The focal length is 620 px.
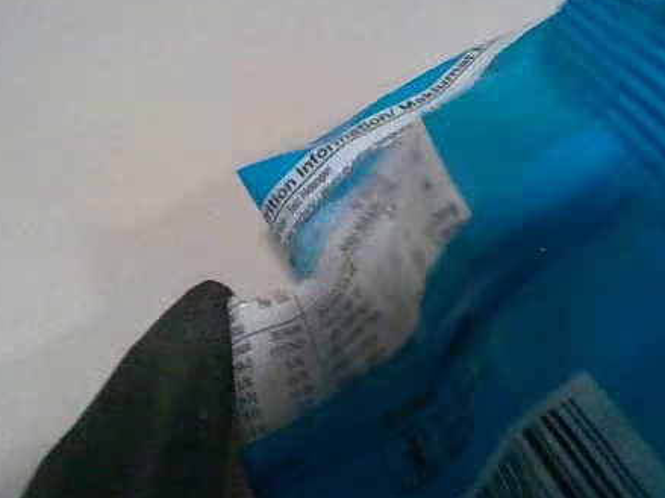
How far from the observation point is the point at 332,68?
159 millimetres

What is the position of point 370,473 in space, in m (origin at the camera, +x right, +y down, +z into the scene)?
(0.005, 0.031, 0.082)

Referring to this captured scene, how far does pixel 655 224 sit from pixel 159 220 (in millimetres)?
95

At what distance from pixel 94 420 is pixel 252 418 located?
0.025 metres

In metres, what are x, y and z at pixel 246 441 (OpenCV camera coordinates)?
(-0.013, 0.029, 0.090)

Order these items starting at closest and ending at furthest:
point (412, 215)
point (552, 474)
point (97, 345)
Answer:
point (552, 474)
point (412, 215)
point (97, 345)

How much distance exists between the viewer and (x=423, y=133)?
9.2cm

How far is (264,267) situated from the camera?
10.7cm

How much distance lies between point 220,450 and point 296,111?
0.094 meters

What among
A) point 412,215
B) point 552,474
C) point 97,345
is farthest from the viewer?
point 97,345

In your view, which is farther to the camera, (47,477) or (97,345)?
(97,345)

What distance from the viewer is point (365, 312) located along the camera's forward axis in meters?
0.089

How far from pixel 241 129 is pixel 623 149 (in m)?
0.093

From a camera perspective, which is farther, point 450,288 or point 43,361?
point 43,361

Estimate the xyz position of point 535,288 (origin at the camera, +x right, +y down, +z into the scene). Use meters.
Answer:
(0.024, 0.005, 0.074)

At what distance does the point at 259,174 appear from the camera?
0.435 ft

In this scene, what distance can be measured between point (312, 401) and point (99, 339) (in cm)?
4.9

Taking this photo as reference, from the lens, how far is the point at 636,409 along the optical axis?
0.211ft

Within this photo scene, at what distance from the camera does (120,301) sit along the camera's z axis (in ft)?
0.391

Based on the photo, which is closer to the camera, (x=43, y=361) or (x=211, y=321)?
(x=211, y=321)

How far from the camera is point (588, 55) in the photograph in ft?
0.250

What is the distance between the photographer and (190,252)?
0.403ft
